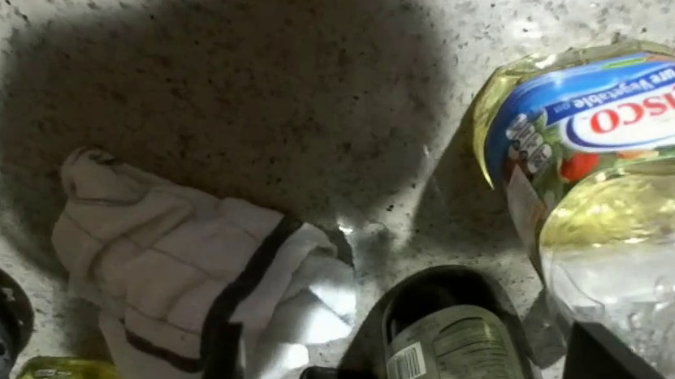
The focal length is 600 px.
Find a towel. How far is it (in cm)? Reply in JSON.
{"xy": [187, 260], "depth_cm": 31.2}
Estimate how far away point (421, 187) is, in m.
0.348
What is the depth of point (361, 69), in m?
0.301
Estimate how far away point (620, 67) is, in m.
0.260
